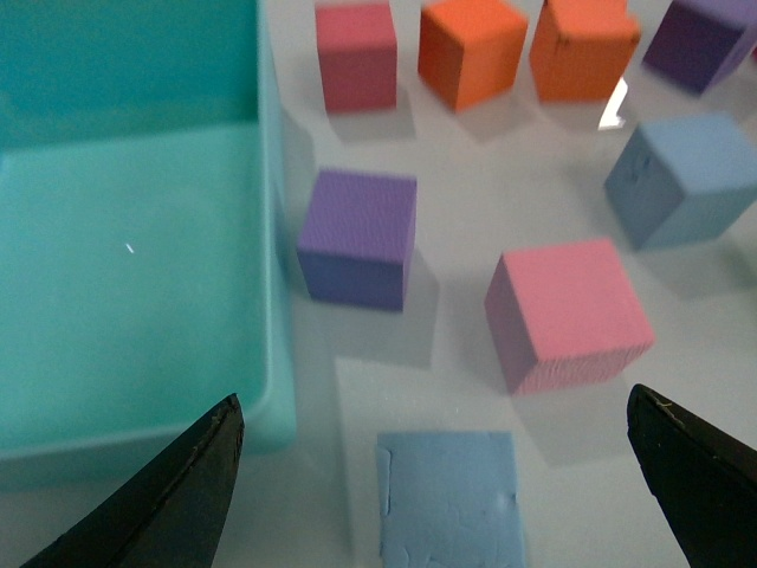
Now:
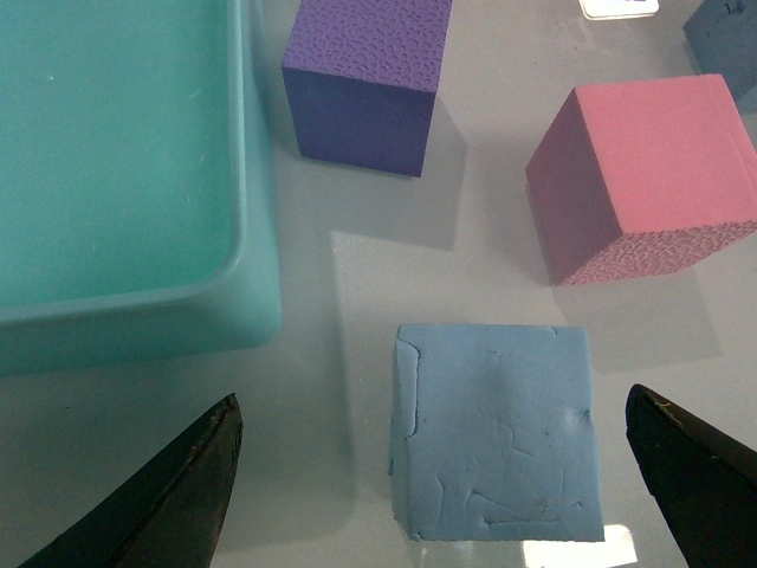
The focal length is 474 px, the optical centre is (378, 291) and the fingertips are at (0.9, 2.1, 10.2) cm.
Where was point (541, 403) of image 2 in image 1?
[480, 489]
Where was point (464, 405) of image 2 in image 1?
[423, 492]
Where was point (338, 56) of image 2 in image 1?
[335, 237]
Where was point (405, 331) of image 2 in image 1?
[381, 439]
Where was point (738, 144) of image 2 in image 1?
[623, 290]
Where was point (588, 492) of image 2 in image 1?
[515, 558]
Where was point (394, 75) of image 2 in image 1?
[373, 249]
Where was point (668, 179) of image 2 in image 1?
[572, 318]
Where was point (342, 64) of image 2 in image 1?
[337, 243]
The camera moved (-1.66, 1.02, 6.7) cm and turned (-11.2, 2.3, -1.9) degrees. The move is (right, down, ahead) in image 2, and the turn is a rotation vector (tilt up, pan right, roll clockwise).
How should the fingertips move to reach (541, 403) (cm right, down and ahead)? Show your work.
Same point in image 1: (480, 489)
Lens distortion: small
With the camera's turn undone = (480, 489) rotated by (11.2, -2.3, 1.9) degrees = (450, 389)
Parallax in x = 450 - 541 = -91 px
Pixels from centre = 450 - 378 = 72 px
Depth = (focal length * move right - pixels from centre * move ahead) / parallax = (474 * (-1.66) - 72 * 6.7) / (-91) = (-786.84 - 482.4) / (-91) = -1269.24 / (-91) = 13.9 cm
Right of the camera = (x - centre x) * depth / focal length = (541 - 378) * 13.9 / 474 = 4.8 cm
Down from the camera = (y - centre y) * depth / focal length = (403 - 291) * 13.9 / 474 = 3.3 cm
Offset = (right, down, depth) - fingertips = (4.8, 3.3, 13.9) - (0.9, 2.1, 10.2) = (3.9, 1.2, 3.7) cm
Between the fingers? no
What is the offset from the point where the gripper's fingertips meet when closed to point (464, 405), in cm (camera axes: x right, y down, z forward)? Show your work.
Same point in image 1: (423, 492)
Lens distortion: small
With the camera's turn undone = (423, 492) rotated by (11.2, -2.3, 1.9) degrees = (397, 390)
Parallax in x = 397 - 464 = -67 px
Pixels from centre = 397 - 378 = 19 px
Depth = (focal length * move right - pixels from centre * move ahead) / parallax = (474 * (-1.66) - 19 * 6.7) / (-67) = (-786.84 - 127.3) / (-67) = -914.14 / (-67) = 13.6 cm
Right of the camera = (x - centre x) * depth / focal length = (464 - 378) * 13.6 / 474 = 2.5 cm
Down from the camera = (y - centre y) * depth / focal length = (405 - 291) * 13.6 / 474 = 3.3 cm
Offset = (right, down, depth) - fingertips = (2.5, 3.3, 13.6) - (0.9, 2.1, 10.2) = (1.6, 1.2, 3.4) cm
Between the fingers? no
